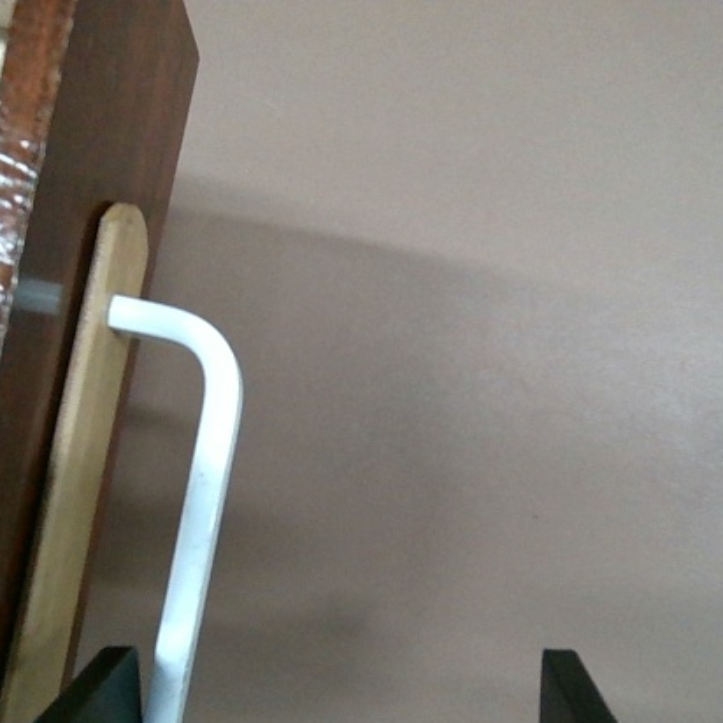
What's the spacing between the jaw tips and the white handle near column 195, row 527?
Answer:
Right now, the white handle near column 195, row 527 is 0.056 metres from the gripper tips.
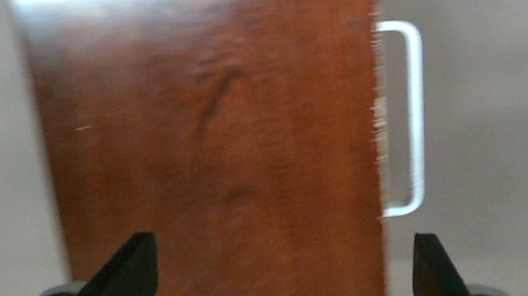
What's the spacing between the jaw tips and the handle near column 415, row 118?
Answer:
Right now, the handle near column 415, row 118 is 0.382 metres from the gripper tips.
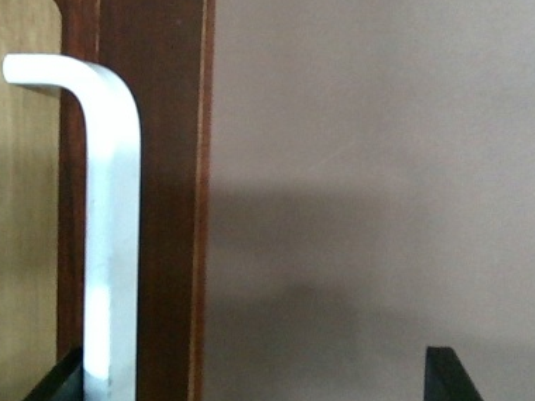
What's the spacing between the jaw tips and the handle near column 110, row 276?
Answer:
Right now, the handle near column 110, row 276 is 0.062 metres from the gripper tips.
